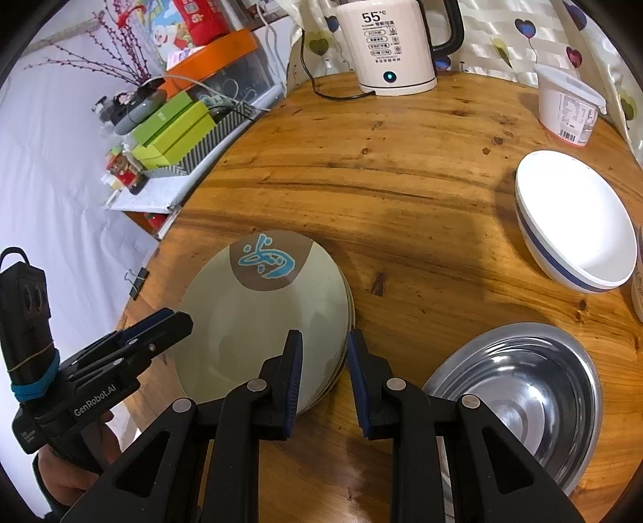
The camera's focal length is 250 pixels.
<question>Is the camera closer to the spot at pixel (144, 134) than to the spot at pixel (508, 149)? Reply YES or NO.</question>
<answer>NO</answer>
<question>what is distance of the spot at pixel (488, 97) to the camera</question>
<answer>~25.3 centimeters</answer>
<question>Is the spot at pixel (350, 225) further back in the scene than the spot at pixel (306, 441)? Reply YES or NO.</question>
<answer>YES</answer>
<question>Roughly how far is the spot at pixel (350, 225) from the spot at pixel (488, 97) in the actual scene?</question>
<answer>~34.8 centimeters</answer>
